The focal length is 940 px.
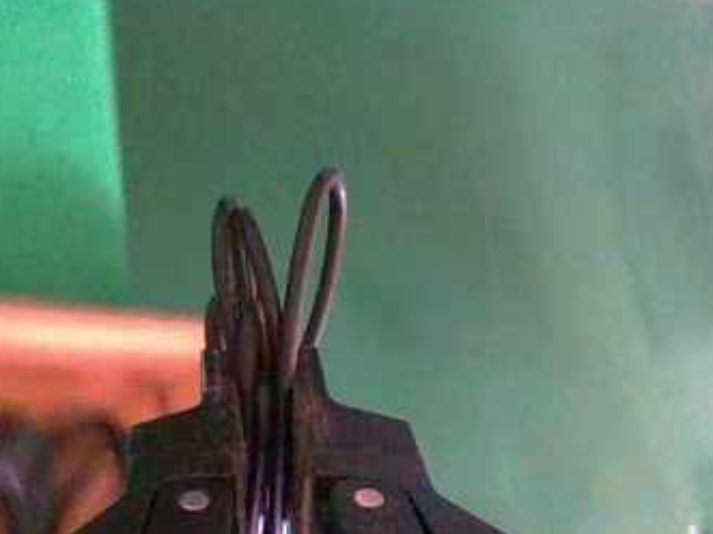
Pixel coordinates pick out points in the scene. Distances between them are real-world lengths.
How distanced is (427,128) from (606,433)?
2.397 feet

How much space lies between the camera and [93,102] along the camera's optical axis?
46.6cm

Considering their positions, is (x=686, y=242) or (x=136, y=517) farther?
(x=686, y=242)

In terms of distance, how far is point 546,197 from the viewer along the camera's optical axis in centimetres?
221.3

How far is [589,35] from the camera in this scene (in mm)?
2657

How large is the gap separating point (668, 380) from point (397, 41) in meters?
0.990

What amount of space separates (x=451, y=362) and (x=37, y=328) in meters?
1.429

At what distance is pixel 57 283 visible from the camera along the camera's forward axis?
411mm

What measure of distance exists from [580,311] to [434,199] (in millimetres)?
458

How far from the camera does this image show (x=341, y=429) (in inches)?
5.10

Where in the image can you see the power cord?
[302,278]

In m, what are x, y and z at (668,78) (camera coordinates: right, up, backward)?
(0.848, 0.515, -2.861)

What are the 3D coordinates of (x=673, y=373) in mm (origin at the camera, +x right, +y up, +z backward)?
(716, -253, -2300)

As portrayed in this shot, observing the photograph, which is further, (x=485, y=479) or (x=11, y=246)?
(x=485, y=479)

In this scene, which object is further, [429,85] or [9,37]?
[429,85]

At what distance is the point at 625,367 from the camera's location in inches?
85.80

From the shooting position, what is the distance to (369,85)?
190.7 cm

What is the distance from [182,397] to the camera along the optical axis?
1.323 ft
